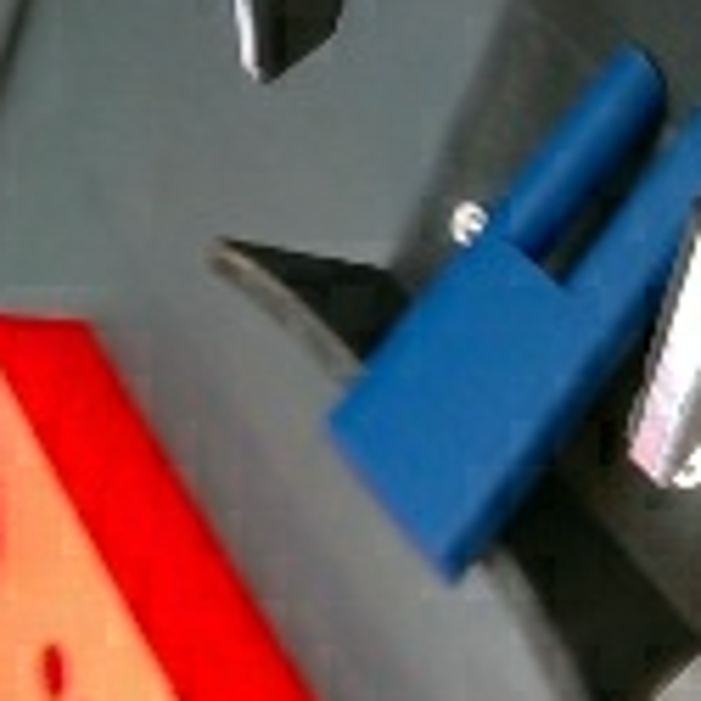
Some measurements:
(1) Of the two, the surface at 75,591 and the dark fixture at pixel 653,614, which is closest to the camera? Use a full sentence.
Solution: Comparing how far the surface at 75,591 and the dark fixture at pixel 653,614 are from the camera, the nearer is the dark fixture at pixel 653,614.
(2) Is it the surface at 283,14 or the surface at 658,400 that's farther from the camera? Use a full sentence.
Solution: Between the surface at 283,14 and the surface at 658,400, the greater distance from the camera belongs to the surface at 283,14.
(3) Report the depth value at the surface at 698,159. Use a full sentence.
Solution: The camera is separated from the surface at 698,159 by 19.0 cm.
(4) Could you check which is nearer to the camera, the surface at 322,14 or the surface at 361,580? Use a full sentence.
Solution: Comparing the surface at 322,14 with the surface at 361,580, the nearer to the camera is the surface at 322,14.
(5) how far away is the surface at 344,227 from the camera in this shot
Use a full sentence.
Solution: From where the picture was taken, the surface at 344,227 is about 28.3 cm away.
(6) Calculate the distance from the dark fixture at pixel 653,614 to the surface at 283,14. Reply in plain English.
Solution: Straight-line distance, the dark fixture at pixel 653,614 to the surface at 283,14: 13.1 cm.
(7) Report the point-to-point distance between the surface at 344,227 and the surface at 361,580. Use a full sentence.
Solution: Going straight from the surface at 344,227 to the surface at 361,580 covers 8.4 cm.
